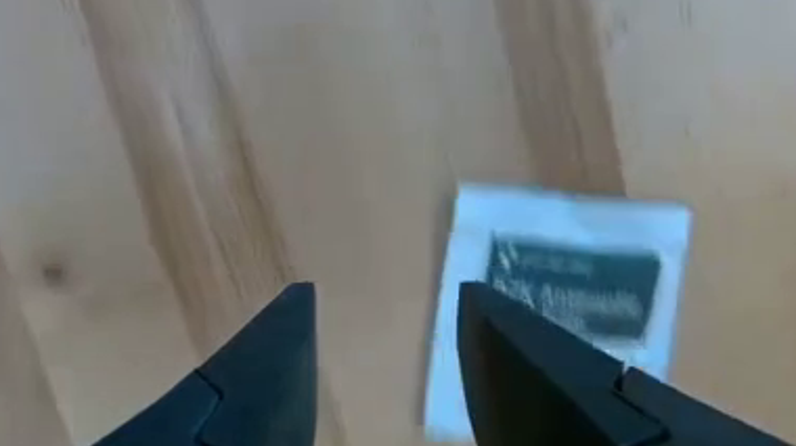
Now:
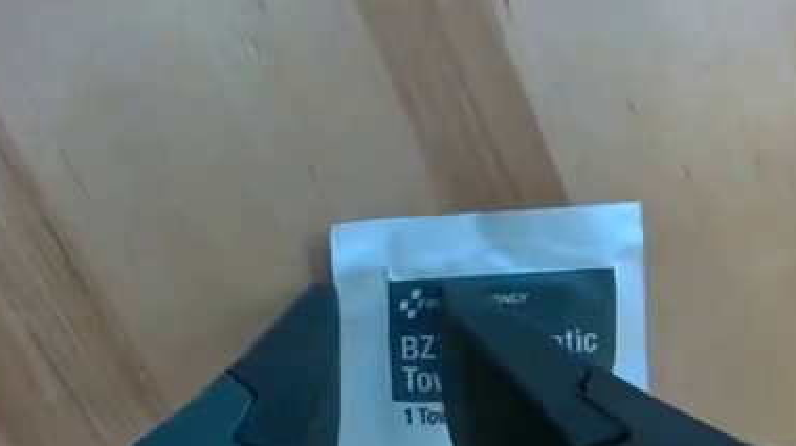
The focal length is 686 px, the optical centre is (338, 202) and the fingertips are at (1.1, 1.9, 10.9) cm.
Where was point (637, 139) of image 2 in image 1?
[690, 162]
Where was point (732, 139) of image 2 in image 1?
[762, 173]
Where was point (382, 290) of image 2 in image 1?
[487, 244]
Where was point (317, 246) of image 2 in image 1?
[445, 204]
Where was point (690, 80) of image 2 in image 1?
[737, 126]
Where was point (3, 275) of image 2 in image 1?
[203, 182]
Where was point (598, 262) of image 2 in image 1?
[650, 251]
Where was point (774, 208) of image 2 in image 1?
[784, 228]
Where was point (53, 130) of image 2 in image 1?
[260, 79]
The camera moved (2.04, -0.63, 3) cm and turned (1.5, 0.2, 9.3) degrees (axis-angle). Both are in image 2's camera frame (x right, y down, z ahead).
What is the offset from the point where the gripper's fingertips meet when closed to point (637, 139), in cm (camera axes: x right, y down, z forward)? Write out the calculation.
In image 1: (690, 162)
Lens distortion: small
Without the rotation = (690, 162) rotated by (-1.5, -0.2, -9.3) degrees = (677, 124)
Disparity in x = 677 - 637 = 40 px
Pixels from centre = 677 - 338 = 339 px
Depth = (focal length * move right - pixels from centre * move ahead) / disparity = (686 * 2.04 - 339 * 3) / 40 = (1399.44 - 1017) / 40 = 382.44 / 40 = 9.6 cm
Right of the camera = (x - centre x) * depth / focal length = (637 - 338) * 9.6 / 686 = 4.2 cm
Down from the camera = (y - centre y) * depth / focal length = (139 - 202) * 9.6 / 686 = -0.9 cm
From the fingertips = (right, down, depth) - fingertips = (4.2, -0.9, 9.6) - (1.1, 1.9, 10.9) = (3.1, -2.8, -1.3) cm
Between the fingers? no
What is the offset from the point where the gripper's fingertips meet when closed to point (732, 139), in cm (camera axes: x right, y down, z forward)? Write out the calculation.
In image 1: (762, 173)
Lens distortion: small
Without the rotation = (762, 173) rotated by (-1.5, -0.2, -9.3) degrees = (749, 123)
Disparity in x = 749 - 732 = 17 px
Pixels from centre = 749 - 338 = 411 px
Depth = (focal length * move right - pixels from centre * move ahead) / disparity = (686 * 2.04 - 411 * 3) / 17 = (1399.44 - 1233) / 17 = 166.44 / 17 = 9.8 cm
Right of the camera = (x - centre x) * depth / focal length = (732 - 338) * 9.8 / 686 = 5.6 cm
Down from the camera = (y - centre y) * depth / focal length = (139 - 202) * 9.8 / 686 = -0.9 cm
From the fingertips = (right, down, depth) - fingertips = (5.6, -0.9, 9.8) - (1.1, 1.9, 10.9) = (4.5, -2.8, -1.1) cm
Between the fingers? no
